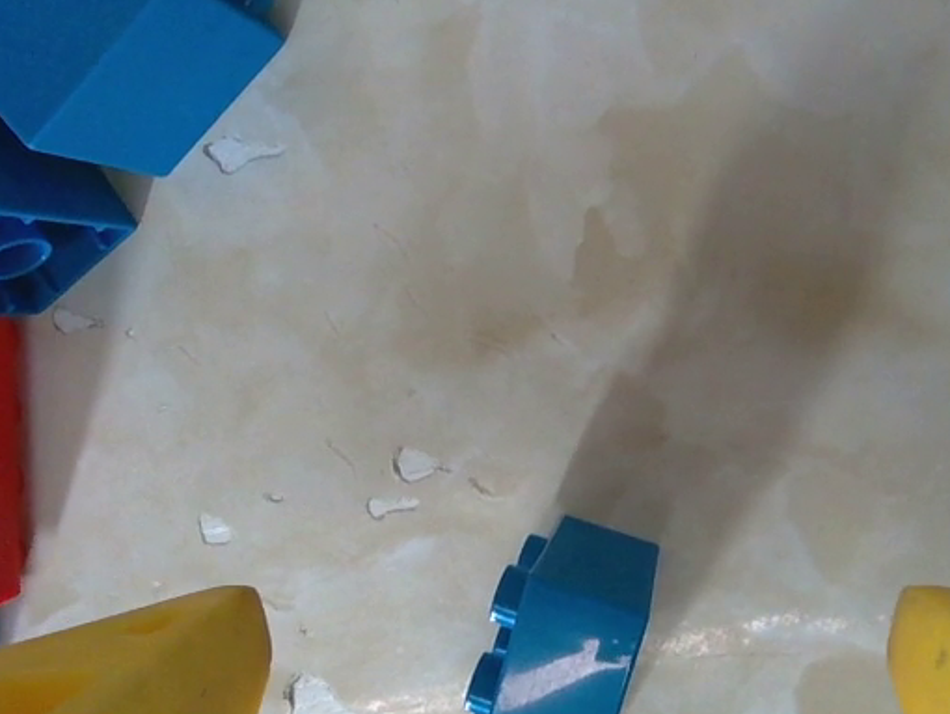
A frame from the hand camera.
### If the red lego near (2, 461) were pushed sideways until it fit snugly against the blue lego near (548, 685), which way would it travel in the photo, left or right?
right

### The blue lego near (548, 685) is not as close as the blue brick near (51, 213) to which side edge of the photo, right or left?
left

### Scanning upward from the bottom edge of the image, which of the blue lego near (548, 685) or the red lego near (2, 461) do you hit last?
the red lego

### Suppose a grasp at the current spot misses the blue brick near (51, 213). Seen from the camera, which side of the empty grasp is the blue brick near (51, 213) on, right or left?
left

